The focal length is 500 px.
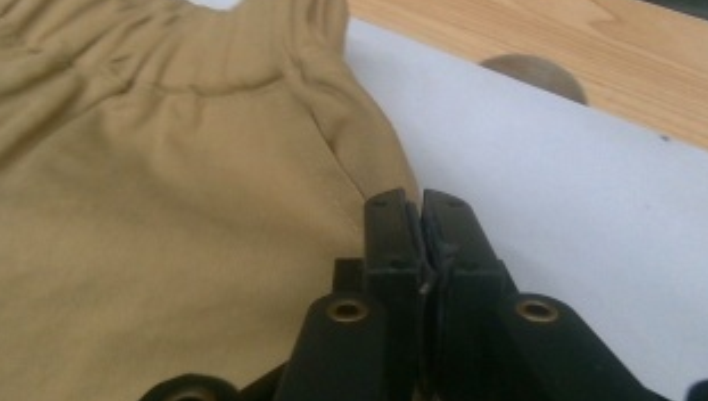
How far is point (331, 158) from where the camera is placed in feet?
0.459

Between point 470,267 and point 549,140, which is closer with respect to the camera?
point 470,267

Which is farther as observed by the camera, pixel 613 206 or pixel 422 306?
pixel 613 206

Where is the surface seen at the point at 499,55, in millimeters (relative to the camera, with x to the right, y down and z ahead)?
(62, -62, 211)

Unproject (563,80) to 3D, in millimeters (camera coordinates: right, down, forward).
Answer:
(86, -49, 202)

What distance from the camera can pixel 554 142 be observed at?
0.521 feet

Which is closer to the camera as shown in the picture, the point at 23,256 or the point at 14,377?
the point at 14,377

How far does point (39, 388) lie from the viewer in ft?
0.328

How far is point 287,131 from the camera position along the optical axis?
0.152 metres

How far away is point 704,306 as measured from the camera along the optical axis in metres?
0.128

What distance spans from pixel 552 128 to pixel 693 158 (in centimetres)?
4.5

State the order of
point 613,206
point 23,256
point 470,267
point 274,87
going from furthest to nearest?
point 274,87, point 613,206, point 23,256, point 470,267

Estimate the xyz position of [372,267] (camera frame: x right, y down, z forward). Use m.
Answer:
(0.003, 0.010, 0.077)

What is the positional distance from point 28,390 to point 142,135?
0.283 ft

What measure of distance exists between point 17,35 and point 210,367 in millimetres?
165

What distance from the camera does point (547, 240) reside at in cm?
13.9

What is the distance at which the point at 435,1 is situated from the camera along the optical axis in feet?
0.753

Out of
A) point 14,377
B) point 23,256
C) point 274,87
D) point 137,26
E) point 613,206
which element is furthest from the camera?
point 137,26

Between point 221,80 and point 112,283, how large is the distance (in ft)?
0.268

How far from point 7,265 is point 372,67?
12.5 centimetres

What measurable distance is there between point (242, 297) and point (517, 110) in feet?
0.361

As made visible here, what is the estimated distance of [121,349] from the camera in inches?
4.10

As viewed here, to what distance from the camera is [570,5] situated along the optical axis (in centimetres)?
22.7
